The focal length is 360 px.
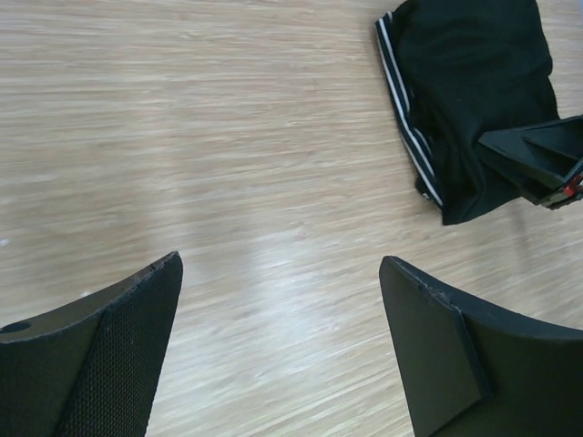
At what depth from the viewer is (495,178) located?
1.129 ft

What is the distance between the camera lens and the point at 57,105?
0.815ft

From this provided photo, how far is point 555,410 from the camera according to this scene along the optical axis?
6.0 cm

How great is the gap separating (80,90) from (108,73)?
0.024m

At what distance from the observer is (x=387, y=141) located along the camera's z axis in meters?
0.361

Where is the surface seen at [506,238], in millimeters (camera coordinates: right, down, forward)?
(253, 22, 418)

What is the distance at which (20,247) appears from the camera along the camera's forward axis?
232 millimetres

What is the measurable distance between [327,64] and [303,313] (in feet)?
0.767

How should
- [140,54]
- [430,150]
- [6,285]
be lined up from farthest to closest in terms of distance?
1. [430,150]
2. [140,54]
3. [6,285]

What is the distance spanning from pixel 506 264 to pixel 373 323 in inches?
7.78

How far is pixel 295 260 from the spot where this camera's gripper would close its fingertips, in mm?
161

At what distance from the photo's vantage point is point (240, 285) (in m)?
0.288

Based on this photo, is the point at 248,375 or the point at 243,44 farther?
the point at 243,44

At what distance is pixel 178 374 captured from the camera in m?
0.263

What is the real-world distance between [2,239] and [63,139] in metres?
0.077

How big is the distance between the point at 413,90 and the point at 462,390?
325mm

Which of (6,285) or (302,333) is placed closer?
(6,285)

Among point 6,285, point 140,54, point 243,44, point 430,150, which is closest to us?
point 6,285

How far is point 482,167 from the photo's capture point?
335 millimetres

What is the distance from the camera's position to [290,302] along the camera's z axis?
0.303 metres

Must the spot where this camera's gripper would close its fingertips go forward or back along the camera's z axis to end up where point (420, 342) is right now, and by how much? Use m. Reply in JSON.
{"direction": "back", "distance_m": 0.040}

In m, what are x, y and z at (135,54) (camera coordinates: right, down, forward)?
(-0.121, -0.128, 0.272)

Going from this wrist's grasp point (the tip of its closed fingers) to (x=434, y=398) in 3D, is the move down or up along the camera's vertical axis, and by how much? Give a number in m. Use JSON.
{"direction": "down", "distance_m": 0.032}

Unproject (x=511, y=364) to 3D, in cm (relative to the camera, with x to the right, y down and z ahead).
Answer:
(4.1, 2.7, 6.7)

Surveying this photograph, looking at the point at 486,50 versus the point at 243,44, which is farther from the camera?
the point at 486,50

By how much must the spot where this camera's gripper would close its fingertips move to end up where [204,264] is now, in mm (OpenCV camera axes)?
(-65, 16, 129)

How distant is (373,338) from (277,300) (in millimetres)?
103
